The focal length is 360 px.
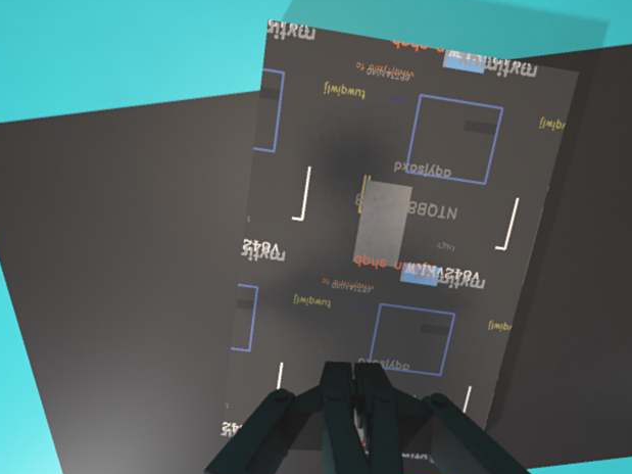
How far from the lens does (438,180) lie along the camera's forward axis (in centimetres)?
20.5

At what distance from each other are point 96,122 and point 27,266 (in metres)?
0.100

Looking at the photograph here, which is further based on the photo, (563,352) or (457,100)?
(563,352)

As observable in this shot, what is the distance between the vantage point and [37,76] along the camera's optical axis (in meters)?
0.206

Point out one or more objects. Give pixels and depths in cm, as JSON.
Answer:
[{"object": "book", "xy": [389, 215], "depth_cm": 20.8}]

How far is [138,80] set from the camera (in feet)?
0.679

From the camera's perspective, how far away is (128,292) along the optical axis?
230 mm

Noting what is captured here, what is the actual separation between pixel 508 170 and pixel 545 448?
0.201 metres

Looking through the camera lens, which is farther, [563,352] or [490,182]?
[563,352]

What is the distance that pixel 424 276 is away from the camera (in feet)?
0.707

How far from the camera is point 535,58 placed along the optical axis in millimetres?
208

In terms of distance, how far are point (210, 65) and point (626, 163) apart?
253 mm

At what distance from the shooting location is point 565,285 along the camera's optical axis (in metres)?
0.234

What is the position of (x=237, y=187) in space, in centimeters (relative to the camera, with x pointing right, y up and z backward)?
(-4.7, 3.0, -21.9)

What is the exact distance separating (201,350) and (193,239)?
2.92 inches

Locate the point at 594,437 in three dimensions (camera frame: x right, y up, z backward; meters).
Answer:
(0.196, -0.141, -0.255)

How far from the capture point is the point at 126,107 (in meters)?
0.209

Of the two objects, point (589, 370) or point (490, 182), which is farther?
point (589, 370)
